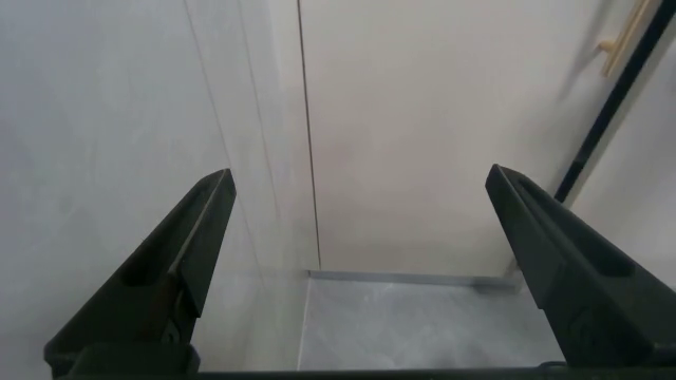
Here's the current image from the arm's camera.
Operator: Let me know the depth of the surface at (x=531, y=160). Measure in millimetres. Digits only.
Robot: 518
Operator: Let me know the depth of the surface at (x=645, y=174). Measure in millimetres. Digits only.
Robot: 529
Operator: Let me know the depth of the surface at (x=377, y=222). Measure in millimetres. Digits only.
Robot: 630
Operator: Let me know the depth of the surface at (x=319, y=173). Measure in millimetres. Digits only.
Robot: 559
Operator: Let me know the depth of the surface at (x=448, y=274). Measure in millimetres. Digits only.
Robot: 724
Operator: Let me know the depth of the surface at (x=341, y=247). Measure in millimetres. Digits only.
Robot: 687
